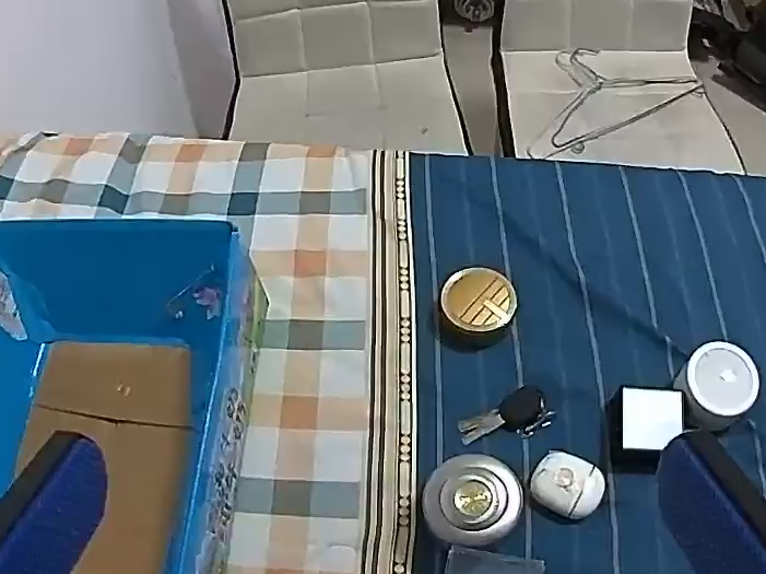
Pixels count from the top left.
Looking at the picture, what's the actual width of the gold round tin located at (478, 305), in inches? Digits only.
2.6
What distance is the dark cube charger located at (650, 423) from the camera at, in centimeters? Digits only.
47.6
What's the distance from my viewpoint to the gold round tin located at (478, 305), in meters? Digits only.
0.551
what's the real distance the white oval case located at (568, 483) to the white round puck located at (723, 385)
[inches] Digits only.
6.0
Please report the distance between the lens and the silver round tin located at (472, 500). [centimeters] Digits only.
43.2
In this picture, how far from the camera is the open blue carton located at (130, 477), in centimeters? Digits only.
48.8
